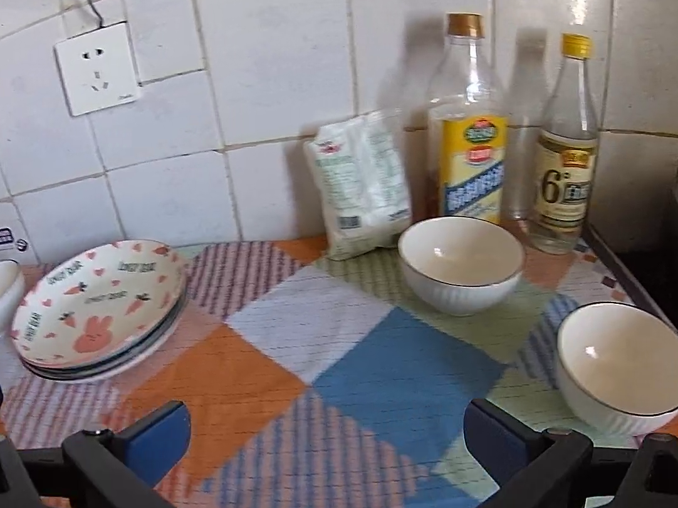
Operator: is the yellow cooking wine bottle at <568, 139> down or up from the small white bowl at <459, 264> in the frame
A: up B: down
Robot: A
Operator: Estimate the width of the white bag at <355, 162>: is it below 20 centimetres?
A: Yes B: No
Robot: A
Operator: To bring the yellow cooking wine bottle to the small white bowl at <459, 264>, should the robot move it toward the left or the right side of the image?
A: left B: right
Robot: A
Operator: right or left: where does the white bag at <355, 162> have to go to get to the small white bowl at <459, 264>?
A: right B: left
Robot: A
